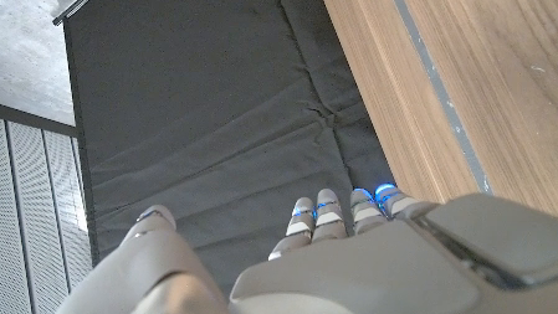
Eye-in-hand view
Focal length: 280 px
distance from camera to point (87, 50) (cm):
94.6
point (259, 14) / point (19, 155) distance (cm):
150.4
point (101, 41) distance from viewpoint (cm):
93.1
